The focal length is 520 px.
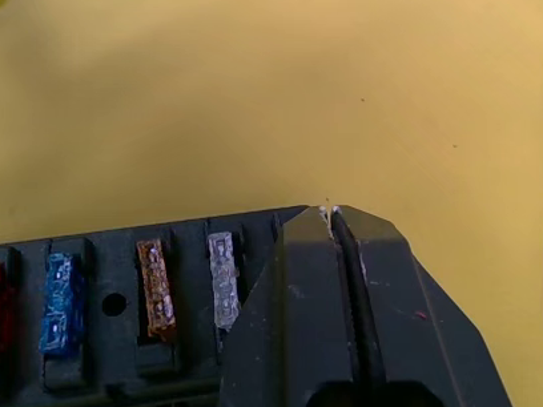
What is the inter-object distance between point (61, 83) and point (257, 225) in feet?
0.31

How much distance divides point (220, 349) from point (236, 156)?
66 millimetres

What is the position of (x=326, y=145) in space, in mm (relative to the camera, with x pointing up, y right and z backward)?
(17, 16, -150)

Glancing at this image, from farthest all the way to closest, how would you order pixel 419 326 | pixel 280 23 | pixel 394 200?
pixel 280 23 → pixel 394 200 → pixel 419 326

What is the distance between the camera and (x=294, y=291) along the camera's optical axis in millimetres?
68

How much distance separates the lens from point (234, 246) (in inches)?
4.39

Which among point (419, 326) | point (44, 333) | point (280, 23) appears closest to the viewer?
point (419, 326)

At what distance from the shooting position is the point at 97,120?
0.16 meters

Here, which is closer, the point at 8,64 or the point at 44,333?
the point at 44,333

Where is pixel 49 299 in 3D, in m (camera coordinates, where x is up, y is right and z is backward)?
(-0.018, -0.042, -0.102)

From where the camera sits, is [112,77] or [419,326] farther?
[112,77]

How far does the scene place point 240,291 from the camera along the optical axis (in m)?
0.10

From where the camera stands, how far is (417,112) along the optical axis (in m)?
0.15

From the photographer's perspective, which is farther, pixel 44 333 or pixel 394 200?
pixel 394 200

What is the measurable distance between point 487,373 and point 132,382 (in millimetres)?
64

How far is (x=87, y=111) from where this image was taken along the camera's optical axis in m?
0.16

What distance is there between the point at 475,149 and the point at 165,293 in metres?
0.09

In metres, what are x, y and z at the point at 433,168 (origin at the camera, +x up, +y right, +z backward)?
(0.010, 0.044, -0.142)

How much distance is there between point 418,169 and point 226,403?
3.94 inches

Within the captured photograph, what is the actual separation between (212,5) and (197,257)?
0.11 meters

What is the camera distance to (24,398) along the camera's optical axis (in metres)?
0.10

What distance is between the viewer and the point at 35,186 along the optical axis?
15.2 centimetres

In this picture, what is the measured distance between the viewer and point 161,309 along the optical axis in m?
0.10
